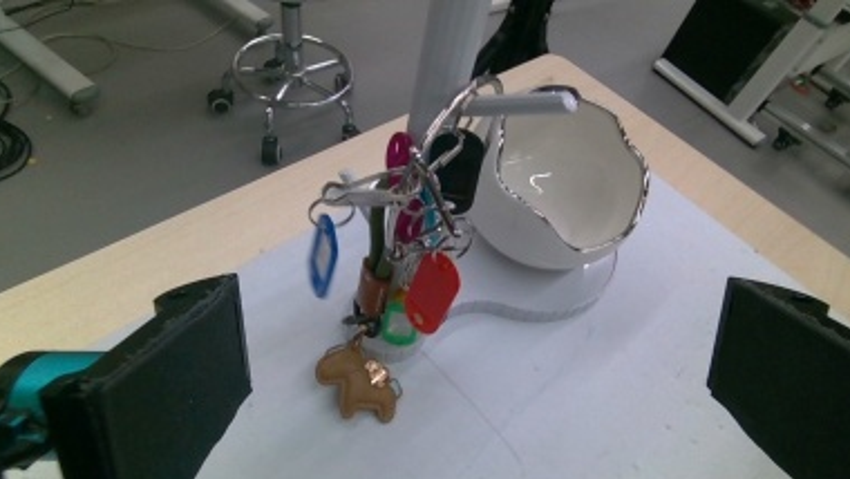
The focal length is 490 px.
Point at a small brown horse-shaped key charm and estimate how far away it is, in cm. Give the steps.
Position in the image: (367, 392)
Edge pixels: (333, 347), (384, 421)
Size in the image = √((384 − 333)² + (421 − 347)²) = 90 px
Physical size ≈ 5.5 cm
Depth = focal length × physical size / size in the image = 490 × 5.5 / 90 = 29.9 cm
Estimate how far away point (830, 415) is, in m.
0.069
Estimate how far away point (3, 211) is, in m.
1.035
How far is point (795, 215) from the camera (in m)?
1.577
